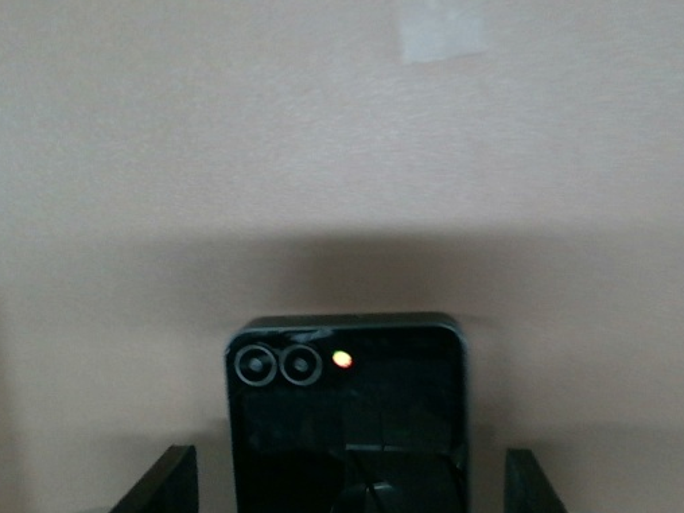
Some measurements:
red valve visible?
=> No
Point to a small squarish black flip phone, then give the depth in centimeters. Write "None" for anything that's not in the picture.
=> 349,454, 14.6 cm
